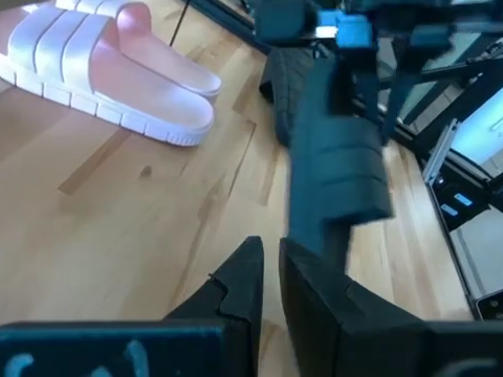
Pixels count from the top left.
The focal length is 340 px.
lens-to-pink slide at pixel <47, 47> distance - 30 cm
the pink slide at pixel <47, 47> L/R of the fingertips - left
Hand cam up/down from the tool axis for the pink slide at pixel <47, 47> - up
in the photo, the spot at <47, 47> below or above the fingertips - above
